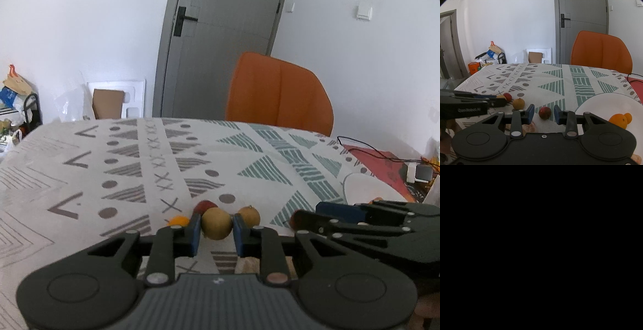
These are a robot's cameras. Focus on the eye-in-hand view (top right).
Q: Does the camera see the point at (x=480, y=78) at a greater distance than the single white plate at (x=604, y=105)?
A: Yes.
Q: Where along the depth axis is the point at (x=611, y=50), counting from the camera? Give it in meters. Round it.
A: 0.51 meters.
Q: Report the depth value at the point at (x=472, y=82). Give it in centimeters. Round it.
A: 31 centimeters.
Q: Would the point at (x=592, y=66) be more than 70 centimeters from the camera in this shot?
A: No.
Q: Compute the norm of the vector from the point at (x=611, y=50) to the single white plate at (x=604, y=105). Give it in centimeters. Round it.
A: 56 centimeters.
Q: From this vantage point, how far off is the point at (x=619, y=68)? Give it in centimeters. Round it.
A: 50 centimeters.
